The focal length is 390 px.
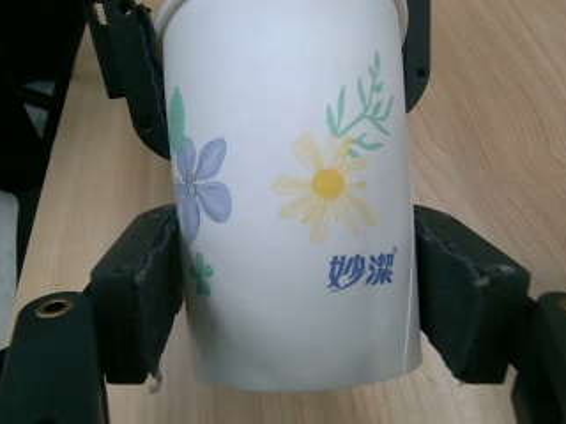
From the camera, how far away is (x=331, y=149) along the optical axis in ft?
0.248

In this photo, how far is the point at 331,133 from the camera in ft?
0.248

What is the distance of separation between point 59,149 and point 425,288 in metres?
0.276

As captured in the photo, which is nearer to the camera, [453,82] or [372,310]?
[372,310]

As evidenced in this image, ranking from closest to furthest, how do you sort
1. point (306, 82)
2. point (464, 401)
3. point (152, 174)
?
point (306, 82)
point (464, 401)
point (152, 174)

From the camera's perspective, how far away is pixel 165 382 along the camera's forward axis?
17.4 centimetres

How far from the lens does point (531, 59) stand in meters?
0.245

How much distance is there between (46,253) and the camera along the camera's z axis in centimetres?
22.3

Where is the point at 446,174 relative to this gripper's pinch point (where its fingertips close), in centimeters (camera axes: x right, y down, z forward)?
(8.5, -2.7, 9.8)

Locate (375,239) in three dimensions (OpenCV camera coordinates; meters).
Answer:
(0.019, 0.006, 0.079)

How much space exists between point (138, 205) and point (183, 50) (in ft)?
0.553

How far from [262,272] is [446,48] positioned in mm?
251

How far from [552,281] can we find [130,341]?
179 mm

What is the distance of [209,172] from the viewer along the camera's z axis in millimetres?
78

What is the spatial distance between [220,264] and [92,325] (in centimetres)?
2.6

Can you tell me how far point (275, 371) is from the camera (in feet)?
0.250

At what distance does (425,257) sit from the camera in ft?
0.280

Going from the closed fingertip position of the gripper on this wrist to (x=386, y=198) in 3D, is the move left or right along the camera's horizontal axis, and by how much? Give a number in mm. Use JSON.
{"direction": "right", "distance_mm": 19}

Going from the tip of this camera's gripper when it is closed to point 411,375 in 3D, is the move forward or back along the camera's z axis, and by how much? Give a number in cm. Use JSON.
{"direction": "forward", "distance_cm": 4.9}

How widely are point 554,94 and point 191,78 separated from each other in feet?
0.759

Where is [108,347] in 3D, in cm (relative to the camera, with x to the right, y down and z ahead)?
(-3.1, 2.4, 6.7)

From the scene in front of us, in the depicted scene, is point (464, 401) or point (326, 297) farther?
point (464, 401)

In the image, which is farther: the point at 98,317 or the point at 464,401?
the point at 464,401

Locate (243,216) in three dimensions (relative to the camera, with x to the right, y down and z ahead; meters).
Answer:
(-0.008, 0.001, 0.076)

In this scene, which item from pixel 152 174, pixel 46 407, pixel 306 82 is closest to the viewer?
pixel 46 407

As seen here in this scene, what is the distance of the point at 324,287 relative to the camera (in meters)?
0.076

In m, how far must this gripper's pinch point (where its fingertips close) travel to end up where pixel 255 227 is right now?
0.038
